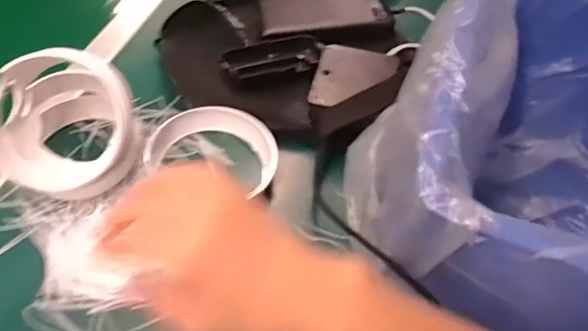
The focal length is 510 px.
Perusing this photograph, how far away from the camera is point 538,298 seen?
348mm

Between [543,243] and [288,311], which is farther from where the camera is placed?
[543,243]

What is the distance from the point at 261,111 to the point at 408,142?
0.183 meters

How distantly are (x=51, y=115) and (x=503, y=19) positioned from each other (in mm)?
437

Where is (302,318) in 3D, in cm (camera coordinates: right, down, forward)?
(0.2, 6.9, 24.6)

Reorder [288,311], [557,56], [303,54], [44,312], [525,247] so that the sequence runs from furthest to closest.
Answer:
[557,56] → [303,54] → [44,312] → [525,247] → [288,311]

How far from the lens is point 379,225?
1.342 ft

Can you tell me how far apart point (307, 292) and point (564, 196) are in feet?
1.694

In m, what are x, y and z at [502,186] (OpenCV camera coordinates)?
(0.227, 0.019, 0.625)

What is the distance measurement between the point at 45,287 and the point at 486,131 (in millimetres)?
373

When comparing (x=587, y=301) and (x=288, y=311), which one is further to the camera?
(x=587, y=301)

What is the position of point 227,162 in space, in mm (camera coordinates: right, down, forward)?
(-67, -4, 490)

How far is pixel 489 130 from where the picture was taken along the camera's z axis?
0.429 m

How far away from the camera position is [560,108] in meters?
0.685

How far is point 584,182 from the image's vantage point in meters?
0.667

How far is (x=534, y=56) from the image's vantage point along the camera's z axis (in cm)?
67.0

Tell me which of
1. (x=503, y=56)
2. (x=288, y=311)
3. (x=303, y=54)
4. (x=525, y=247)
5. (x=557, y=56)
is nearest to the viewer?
(x=288, y=311)

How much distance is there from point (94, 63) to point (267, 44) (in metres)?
0.214

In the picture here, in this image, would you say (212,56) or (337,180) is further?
(212,56)

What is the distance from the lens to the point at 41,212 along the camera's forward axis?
43.5 cm

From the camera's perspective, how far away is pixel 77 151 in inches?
18.57

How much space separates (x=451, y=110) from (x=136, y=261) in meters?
0.237

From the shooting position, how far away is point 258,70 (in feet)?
1.789
